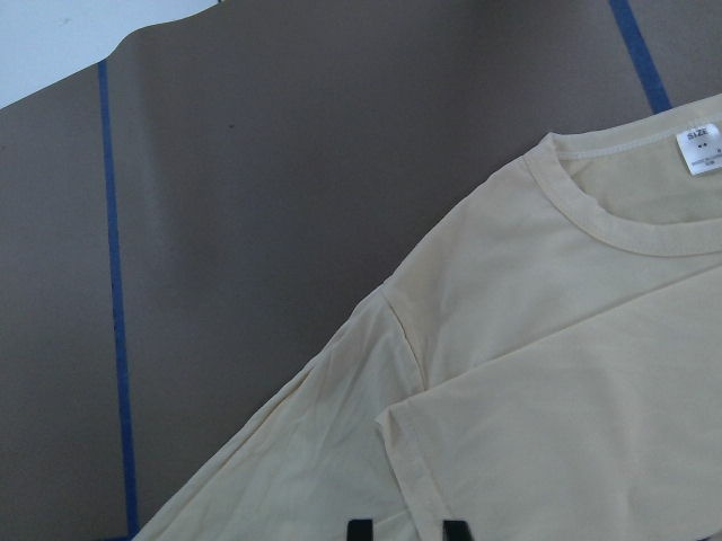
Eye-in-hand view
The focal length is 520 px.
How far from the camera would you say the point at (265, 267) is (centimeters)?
approx. 36.9 centimeters
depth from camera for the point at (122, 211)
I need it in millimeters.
approx. 426 millimeters
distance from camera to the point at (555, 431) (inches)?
approx. 11.0 inches
